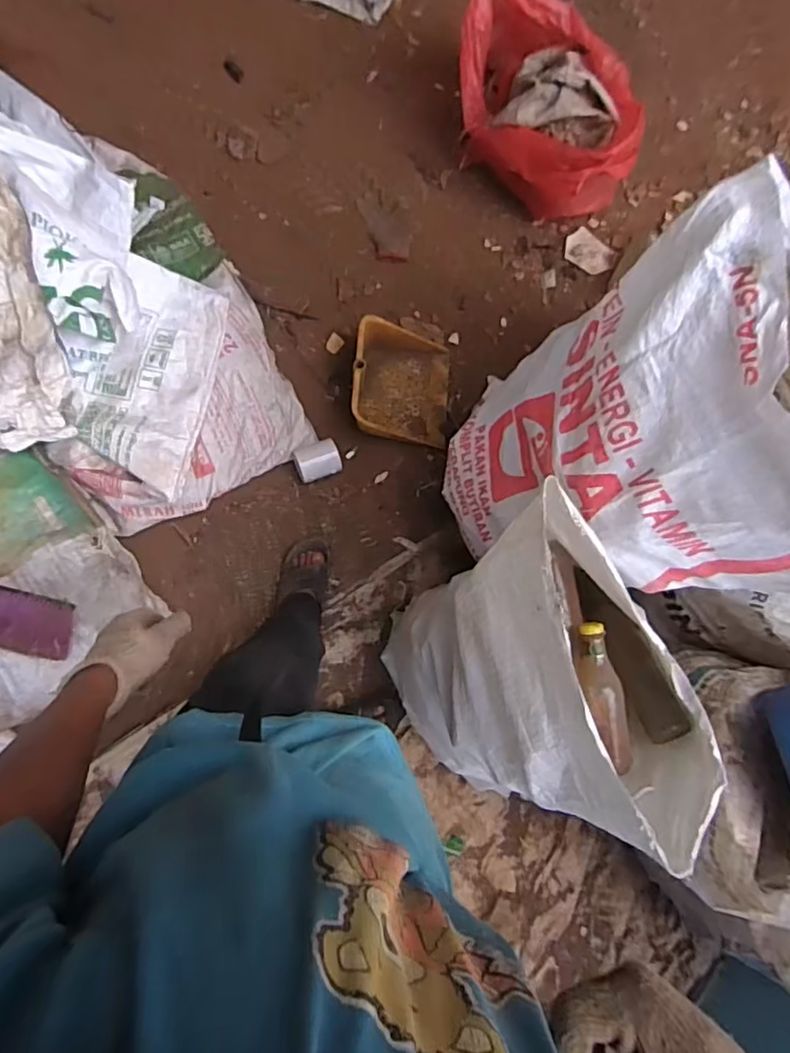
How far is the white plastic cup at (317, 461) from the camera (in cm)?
143.3
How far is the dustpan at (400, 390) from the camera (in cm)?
147.3
